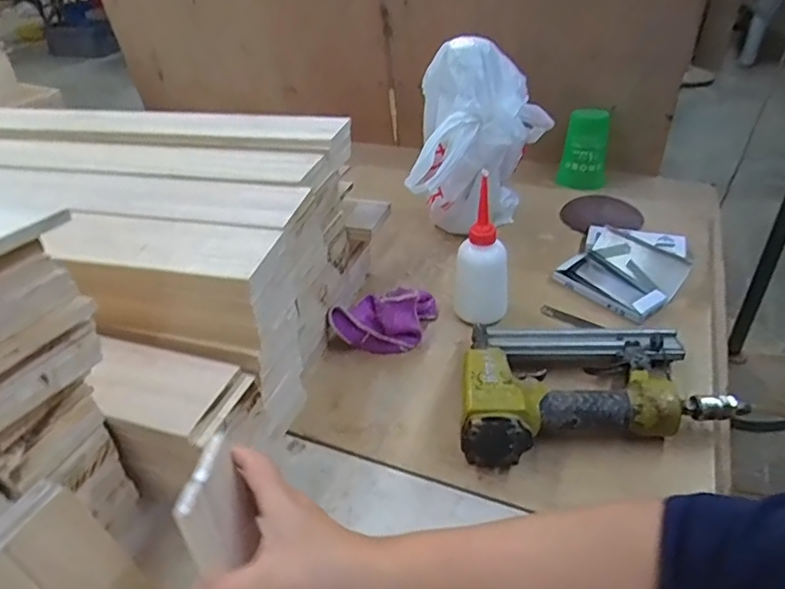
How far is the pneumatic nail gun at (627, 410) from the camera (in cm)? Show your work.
Endpoints: (463, 399), (749, 405)
Actual size ≈ 28.5 cm
Size in pixels = sqrt((749 - 463)^2 + (405 - 399)^2) = 286 px
Focal length ≈ 560 px
Distance from the camera = focal length * actual size / size in pixels = 560 * 28.5 / 286 = 55.8 cm
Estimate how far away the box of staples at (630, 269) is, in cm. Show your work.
Endpoints: (585, 240), (680, 289)
Actual size ≈ 13.8 cm
Size in pixels = sqrt((680 - 585)^2 + (289 - 240)^2) = 107 px
Distance from the camera = focal length * actual size / size in pixels = 560 * 13.8 / 107 = 72.2 cm
